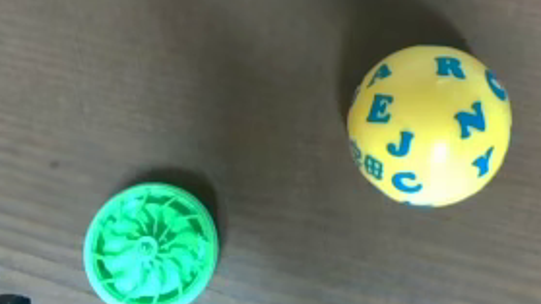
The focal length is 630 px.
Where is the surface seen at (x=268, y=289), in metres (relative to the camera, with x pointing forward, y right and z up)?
(0.278, 0.000, -0.059)

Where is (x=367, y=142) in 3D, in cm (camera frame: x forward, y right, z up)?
(24.0, 3.7, 0.4)

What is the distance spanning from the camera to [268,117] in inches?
11.40

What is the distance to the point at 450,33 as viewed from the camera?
0.297 meters

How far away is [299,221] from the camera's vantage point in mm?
283

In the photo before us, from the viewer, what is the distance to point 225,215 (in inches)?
11.12

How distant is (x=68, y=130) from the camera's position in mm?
288

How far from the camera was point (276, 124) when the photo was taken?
0.289m

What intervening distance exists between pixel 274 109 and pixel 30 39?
11.6cm

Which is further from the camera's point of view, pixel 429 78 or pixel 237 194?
pixel 237 194

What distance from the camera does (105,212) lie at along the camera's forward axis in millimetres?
259

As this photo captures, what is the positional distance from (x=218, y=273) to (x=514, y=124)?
6.02 inches

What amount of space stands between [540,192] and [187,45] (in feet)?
0.584

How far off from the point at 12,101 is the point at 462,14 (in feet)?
0.699

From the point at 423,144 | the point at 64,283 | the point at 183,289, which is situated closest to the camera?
the point at 423,144

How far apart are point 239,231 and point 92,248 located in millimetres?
62

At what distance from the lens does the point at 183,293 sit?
0.255 meters

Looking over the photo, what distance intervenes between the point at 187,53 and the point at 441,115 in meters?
0.126

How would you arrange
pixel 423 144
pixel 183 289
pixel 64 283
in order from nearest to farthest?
pixel 423 144 < pixel 183 289 < pixel 64 283

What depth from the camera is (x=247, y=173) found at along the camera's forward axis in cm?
28.6

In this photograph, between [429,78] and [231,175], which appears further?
[231,175]

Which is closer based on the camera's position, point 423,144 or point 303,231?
point 423,144

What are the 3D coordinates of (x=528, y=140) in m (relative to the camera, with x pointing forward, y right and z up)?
(0.289, 0.122, 0.005)
